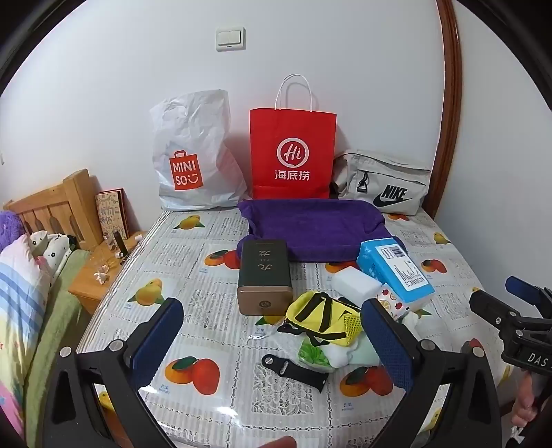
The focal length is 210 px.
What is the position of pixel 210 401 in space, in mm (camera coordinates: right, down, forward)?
(-79, 208, 204)

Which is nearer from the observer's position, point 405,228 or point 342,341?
point 342,341

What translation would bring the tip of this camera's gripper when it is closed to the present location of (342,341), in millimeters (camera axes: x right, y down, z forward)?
(84, 87, 92)

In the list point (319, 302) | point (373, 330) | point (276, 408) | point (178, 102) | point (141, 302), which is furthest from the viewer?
point (178, 102)

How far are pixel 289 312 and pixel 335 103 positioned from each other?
2.032 ft

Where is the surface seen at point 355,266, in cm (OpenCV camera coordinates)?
(17.1, 5.7, 41.4)

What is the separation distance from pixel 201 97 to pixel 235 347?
503mm

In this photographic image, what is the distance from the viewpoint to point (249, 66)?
477 millimetres

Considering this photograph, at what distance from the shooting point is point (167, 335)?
85 millimetres

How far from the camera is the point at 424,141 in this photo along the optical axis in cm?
59.0

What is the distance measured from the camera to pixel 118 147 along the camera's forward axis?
1.957ft

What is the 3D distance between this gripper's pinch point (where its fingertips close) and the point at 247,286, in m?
0.17

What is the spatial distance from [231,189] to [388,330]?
0.54 m

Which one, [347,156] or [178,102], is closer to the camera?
[178,102]

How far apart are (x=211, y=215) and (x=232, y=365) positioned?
40.7 cm

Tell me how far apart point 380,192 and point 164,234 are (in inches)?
24.10

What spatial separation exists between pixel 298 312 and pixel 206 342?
0.14m

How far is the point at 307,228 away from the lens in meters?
0.52

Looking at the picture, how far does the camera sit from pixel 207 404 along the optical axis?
201 mm

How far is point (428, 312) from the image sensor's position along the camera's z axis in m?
0.31

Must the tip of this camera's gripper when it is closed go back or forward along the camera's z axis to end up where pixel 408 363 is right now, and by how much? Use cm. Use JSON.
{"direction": "back", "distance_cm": 7.3}

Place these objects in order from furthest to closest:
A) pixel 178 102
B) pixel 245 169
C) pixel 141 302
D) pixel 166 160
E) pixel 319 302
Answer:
pixel 245 169, pixel 166 160, pixel 178 102, pixel 141 302, pixel 319 302

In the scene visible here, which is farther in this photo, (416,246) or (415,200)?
(415,200)

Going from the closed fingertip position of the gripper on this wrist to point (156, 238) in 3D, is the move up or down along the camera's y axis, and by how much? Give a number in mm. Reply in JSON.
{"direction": "up", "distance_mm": 37}

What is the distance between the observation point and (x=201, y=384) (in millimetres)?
223

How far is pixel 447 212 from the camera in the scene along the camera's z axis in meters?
0.64

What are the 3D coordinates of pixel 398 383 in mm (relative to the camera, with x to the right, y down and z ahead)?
(52, 59, 60)
